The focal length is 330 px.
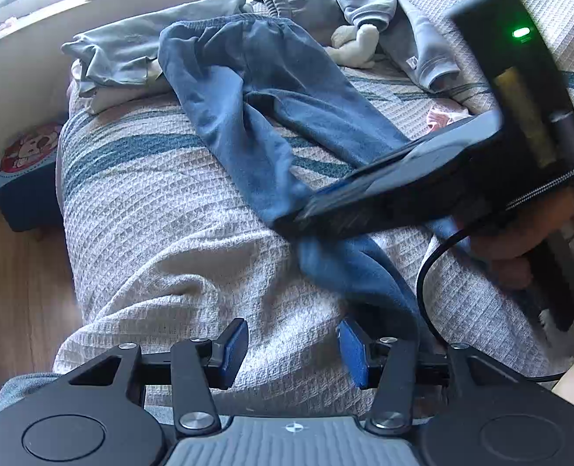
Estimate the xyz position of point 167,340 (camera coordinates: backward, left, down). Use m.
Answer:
(-0.195, 0.079, 0.069)

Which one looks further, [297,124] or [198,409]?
[297,124]

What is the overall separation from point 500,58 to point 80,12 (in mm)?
880

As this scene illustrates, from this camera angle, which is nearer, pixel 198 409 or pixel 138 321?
pixel 198 409

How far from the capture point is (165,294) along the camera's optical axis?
0.681 feet

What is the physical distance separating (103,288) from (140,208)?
7.3cm

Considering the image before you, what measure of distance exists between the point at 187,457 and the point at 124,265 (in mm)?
213

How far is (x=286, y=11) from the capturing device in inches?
19.62

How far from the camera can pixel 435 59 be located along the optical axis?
0.419 metres

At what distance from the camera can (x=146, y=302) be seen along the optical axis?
0.655 ft

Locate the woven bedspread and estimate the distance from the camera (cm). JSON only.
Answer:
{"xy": [162, 218], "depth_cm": 24.9}

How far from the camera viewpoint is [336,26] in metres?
0.538

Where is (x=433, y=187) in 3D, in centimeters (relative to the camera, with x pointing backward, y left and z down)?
(-10.7, -5.2, -1.6)

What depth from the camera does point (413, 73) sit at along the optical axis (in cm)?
47.0

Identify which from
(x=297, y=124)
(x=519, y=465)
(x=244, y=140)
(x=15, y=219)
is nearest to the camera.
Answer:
(x=519, y=465)

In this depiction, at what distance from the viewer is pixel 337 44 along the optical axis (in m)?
0.513

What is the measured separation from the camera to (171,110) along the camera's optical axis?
360mm

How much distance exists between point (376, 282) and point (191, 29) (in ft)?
1.369
